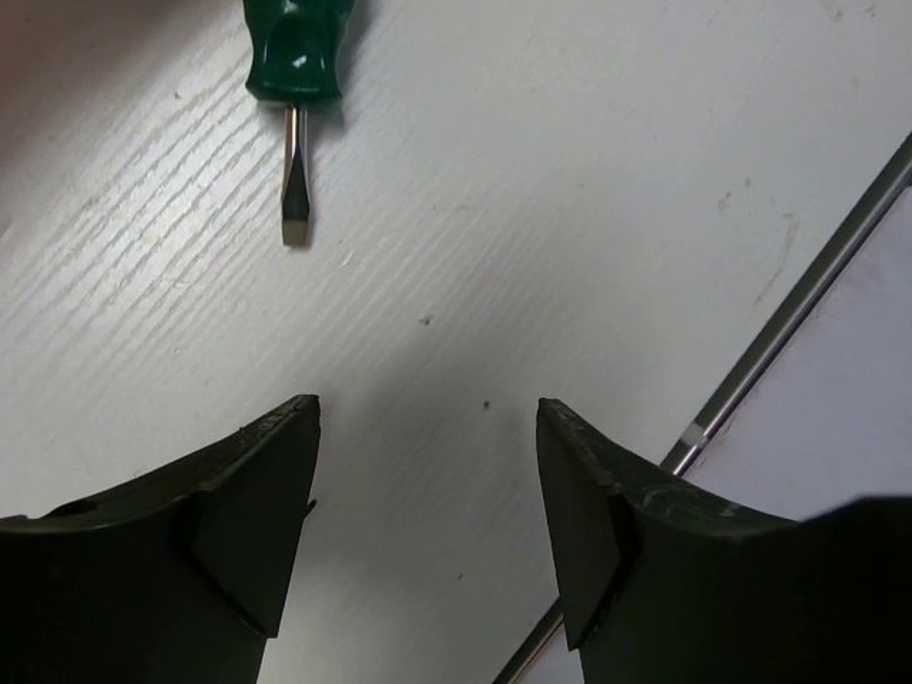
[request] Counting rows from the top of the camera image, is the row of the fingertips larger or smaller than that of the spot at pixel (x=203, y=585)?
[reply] smaller
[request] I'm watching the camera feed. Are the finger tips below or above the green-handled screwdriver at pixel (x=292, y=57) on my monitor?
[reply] below
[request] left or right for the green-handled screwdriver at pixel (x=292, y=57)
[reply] left
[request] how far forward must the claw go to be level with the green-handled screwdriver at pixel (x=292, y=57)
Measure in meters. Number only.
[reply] 0.061
